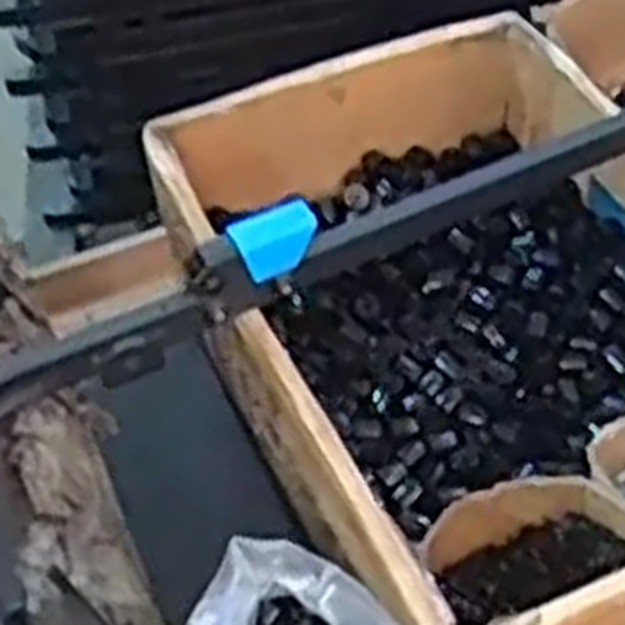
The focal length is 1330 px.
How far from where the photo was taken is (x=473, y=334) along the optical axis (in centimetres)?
105.6

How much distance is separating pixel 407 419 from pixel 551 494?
0.14m

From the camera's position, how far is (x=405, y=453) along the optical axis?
981mm

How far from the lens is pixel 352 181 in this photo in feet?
3.75

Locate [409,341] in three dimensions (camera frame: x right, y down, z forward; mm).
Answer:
(77, 23, 1058)

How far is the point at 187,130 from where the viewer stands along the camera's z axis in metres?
1.06

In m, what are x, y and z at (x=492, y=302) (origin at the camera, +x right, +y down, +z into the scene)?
(0.145, -0.008, 1.066)

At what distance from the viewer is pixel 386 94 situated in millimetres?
1149

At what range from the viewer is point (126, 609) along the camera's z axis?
0.78 meters

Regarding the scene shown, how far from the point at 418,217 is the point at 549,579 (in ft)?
0.98

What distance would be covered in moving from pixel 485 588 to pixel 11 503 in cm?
31.7

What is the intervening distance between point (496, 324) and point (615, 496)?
210mm

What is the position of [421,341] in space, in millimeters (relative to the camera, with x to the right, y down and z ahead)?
(87, 23, 1059)

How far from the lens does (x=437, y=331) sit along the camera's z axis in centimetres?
106.4

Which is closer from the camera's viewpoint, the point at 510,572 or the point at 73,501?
the point at 73,501

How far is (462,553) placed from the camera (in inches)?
36.16

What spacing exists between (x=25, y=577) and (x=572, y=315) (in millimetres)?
479

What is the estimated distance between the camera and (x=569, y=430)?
984 mm

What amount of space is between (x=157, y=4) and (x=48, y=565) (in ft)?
3.98
